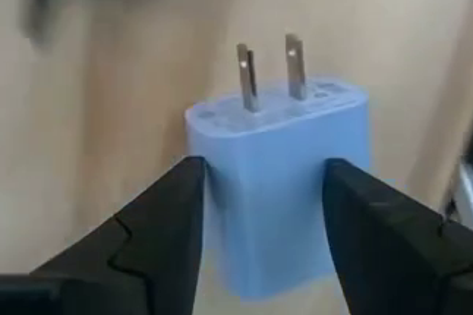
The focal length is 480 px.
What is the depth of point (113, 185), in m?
0.092
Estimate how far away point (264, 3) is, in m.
0.089
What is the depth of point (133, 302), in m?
0.051
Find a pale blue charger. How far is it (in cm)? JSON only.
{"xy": [278, 179], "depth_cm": 9.6}
